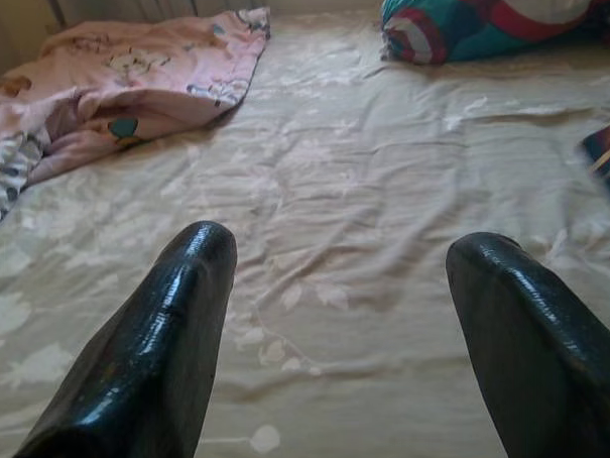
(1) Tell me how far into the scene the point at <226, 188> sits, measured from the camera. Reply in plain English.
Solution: Maybe 59.1 centimetres.
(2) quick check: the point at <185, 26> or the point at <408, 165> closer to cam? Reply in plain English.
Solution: Pretty sure it's the point at <408, 165>.
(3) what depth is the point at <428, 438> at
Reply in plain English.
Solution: 29.8 centimetres or so.
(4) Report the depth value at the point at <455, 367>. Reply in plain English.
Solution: It's about 33.8 centimetres away.
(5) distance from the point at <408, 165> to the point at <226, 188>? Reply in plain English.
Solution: Looks like 26.9 centimetres.
